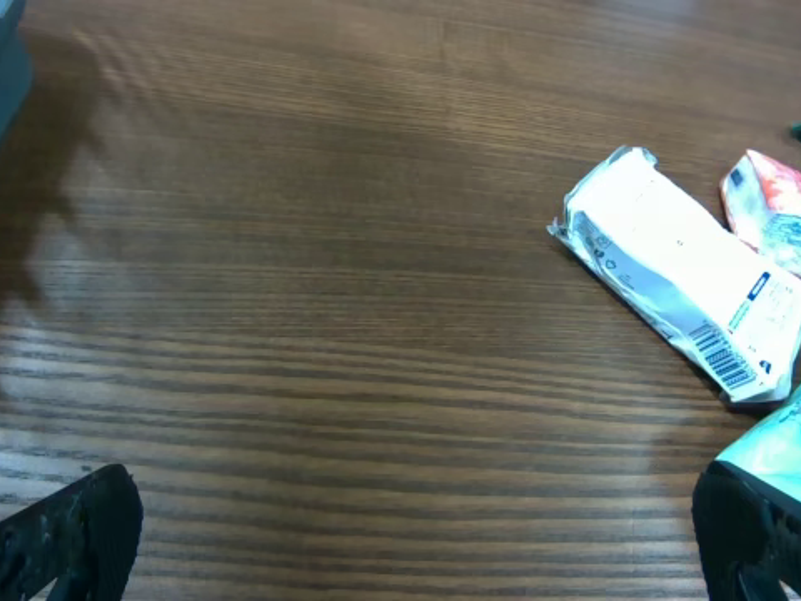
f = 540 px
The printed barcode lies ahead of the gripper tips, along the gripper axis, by 13cm.
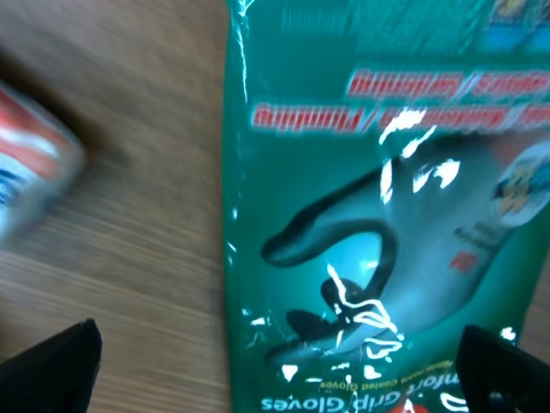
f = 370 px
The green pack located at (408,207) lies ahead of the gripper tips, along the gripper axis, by 4cm.
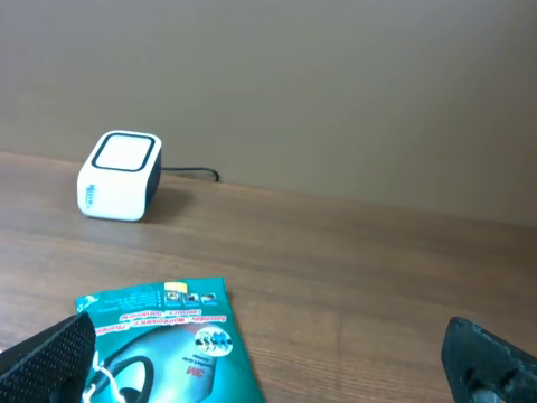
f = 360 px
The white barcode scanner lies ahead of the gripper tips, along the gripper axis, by 37cm.
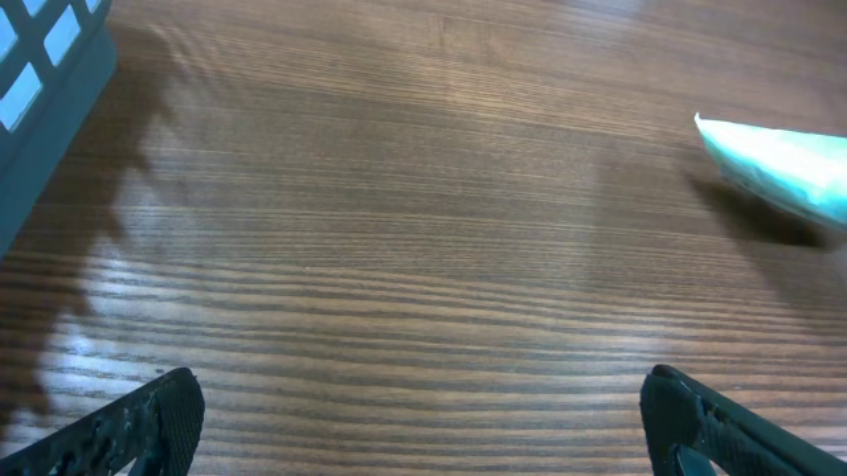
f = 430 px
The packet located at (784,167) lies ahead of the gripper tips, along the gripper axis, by 17cm.
